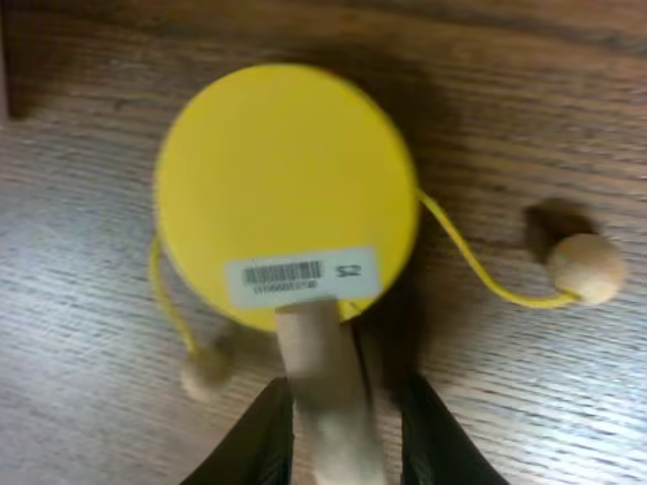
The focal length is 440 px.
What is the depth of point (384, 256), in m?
0.080
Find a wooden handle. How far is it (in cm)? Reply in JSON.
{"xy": [317, 344], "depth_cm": 8.3}
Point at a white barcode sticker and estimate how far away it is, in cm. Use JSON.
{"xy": [272, 282], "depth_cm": 8.2}
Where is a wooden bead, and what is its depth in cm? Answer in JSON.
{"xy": [587, 267], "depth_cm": 7.8}
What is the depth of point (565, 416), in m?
0.092
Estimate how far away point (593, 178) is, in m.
0.079
